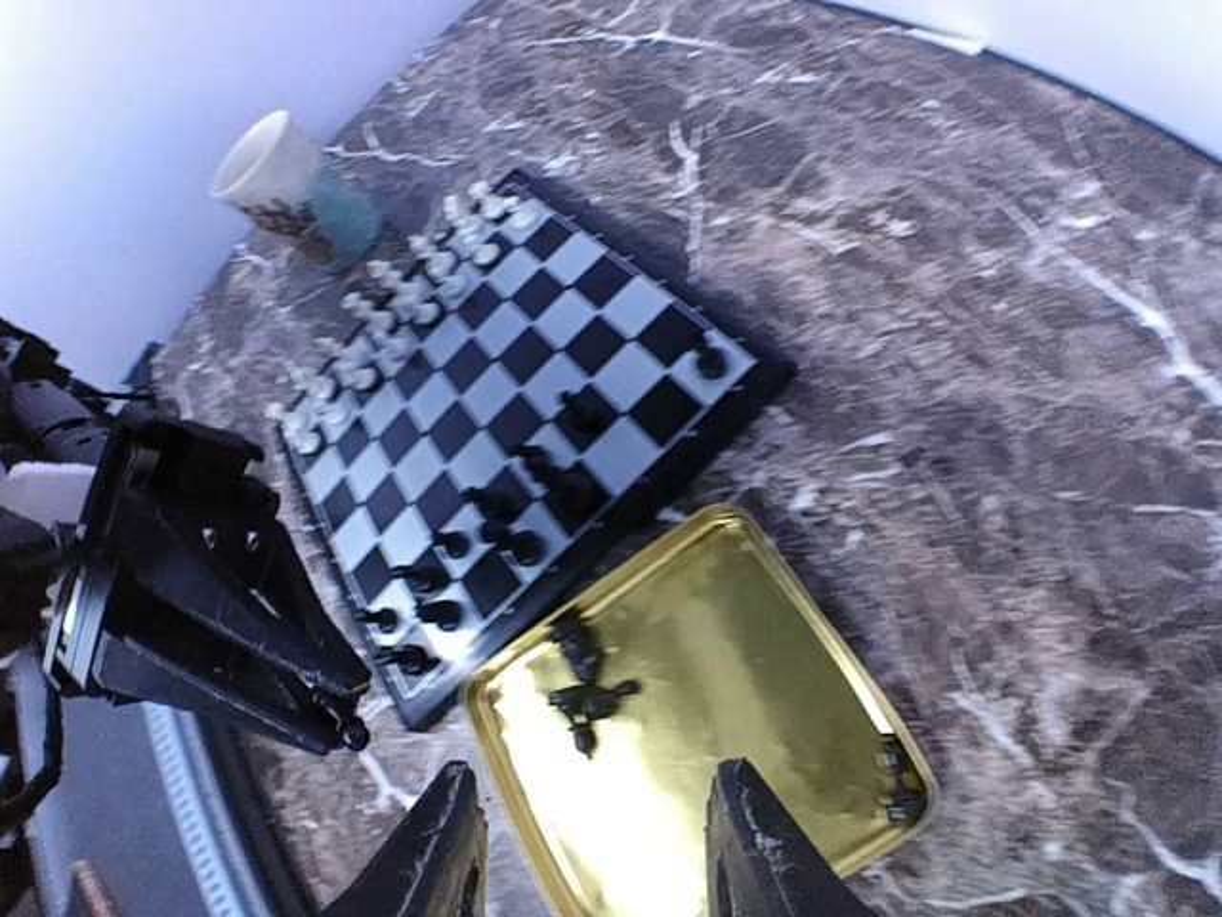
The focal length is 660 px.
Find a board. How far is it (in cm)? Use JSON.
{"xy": [569, 314], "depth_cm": 37.9}
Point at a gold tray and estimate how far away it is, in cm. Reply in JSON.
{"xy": [707, 619], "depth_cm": 29.3}
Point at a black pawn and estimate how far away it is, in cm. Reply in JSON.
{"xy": [711, 358], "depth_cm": 32.5}
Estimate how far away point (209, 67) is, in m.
0.575
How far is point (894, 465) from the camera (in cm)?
28.1
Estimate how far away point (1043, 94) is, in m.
0.303
